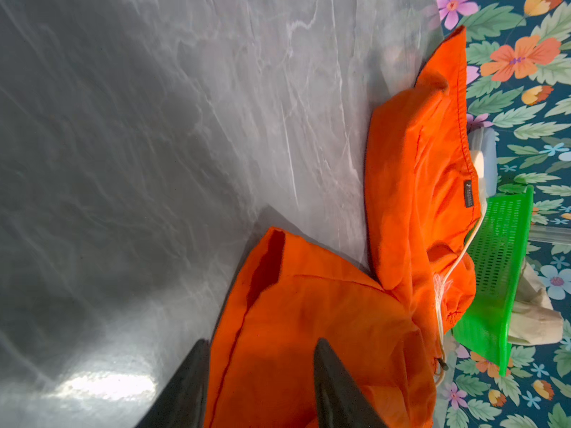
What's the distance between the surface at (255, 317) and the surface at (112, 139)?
approx. 115mm
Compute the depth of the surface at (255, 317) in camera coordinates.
approx. 145mm
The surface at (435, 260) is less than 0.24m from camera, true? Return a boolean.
false
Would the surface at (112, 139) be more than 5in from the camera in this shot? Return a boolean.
false
